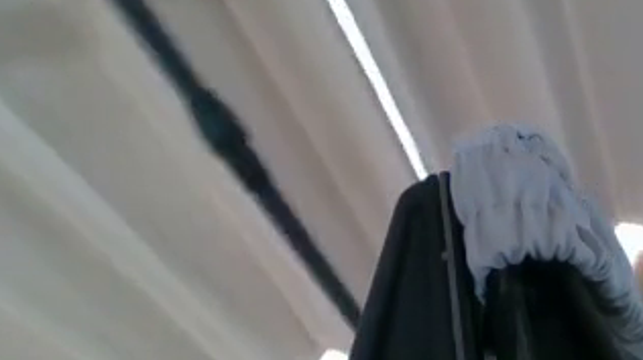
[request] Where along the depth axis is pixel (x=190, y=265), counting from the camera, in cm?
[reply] 104.9 cm
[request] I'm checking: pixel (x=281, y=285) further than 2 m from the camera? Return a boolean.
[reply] false
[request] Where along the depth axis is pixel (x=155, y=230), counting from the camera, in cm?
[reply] 98.7 cm
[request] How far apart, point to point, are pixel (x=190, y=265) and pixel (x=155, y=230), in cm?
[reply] 9.2 cm
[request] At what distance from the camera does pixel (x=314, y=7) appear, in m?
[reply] 0.761 m
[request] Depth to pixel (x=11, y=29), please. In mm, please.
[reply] 766 mm
